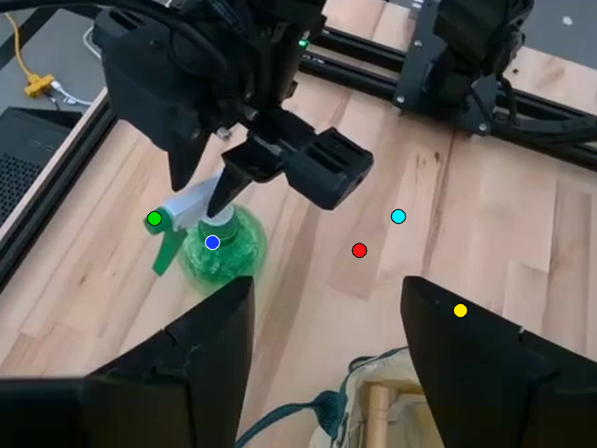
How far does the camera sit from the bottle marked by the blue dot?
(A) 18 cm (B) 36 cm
B
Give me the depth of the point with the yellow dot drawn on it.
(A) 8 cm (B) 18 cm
A
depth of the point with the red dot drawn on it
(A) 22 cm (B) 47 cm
B
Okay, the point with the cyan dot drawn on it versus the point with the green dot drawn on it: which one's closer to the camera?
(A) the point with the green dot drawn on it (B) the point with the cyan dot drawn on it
A
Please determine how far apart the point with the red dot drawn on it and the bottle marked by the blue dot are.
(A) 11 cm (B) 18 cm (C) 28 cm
B
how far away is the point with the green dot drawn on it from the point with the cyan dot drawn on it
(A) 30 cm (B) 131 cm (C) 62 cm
A
